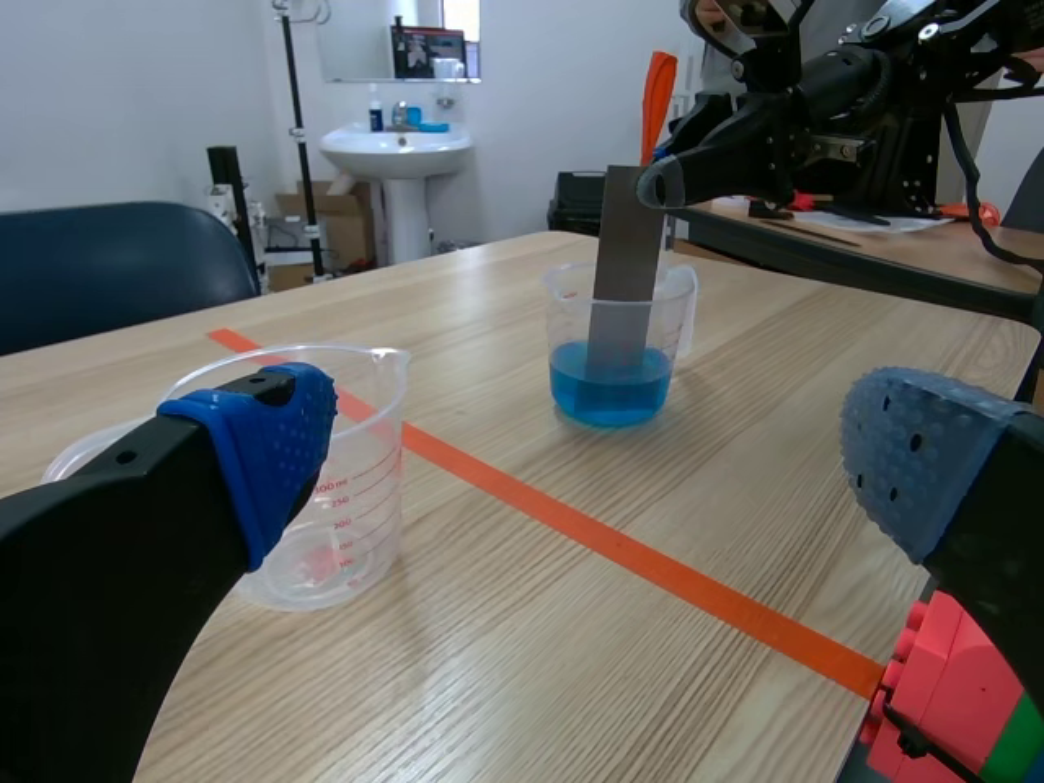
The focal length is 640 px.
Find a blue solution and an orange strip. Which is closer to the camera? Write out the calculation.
Blue solution: pixel (596, 395), depth ~ 38.8 cm
Orange strip: pixel (762, 623), depth ~ 25.7 cm
Comparison: 25.7 < 38.8
Closer: orange strip
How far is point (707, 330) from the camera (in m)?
0.571
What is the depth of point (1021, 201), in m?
1.832
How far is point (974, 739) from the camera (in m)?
0.189
